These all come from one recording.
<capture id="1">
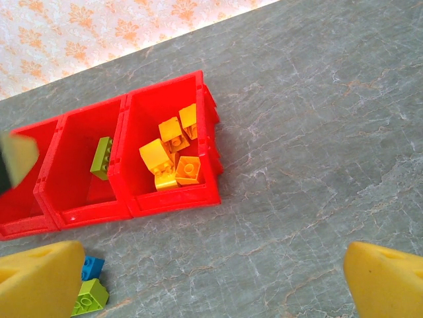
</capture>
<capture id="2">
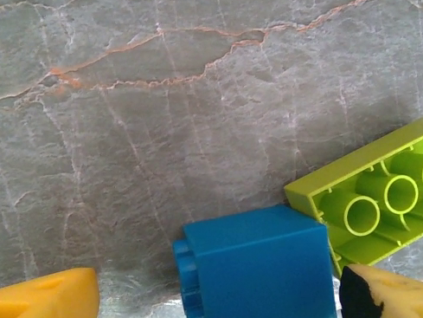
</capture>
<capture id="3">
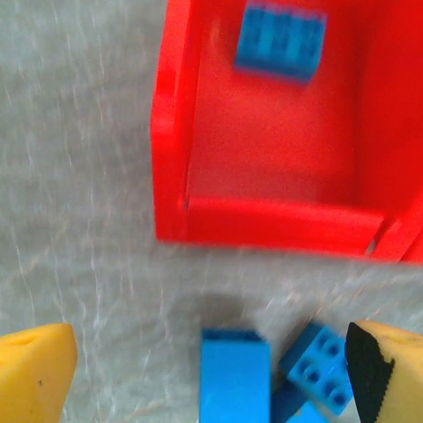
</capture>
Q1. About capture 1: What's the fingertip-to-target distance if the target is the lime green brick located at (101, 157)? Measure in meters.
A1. roughly 0.36 meters

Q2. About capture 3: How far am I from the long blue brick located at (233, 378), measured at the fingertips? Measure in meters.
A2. roughly 0.08 meters

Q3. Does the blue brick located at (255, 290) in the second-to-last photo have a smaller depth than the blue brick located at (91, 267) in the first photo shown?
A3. yep

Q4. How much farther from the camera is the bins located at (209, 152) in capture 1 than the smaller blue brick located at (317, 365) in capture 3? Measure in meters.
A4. 0.12 meters

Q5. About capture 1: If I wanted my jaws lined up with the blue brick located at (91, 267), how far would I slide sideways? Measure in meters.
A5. 0.16 meters left

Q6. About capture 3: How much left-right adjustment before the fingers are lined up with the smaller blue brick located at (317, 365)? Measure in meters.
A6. 0.06 meters right

